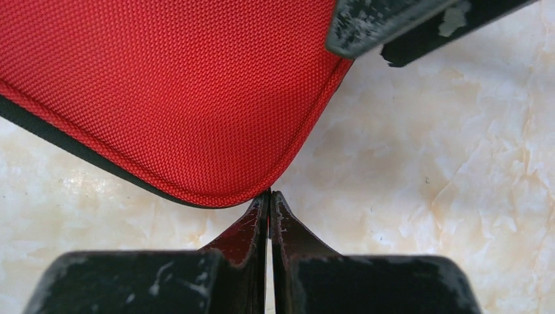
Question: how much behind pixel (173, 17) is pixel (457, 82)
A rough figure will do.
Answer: Just about 13 centimetres.

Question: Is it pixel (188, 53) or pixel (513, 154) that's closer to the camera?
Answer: pixel (188, 53)

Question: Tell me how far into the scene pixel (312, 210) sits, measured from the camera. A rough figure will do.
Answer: It's roughly 24 centimetres from the lens.

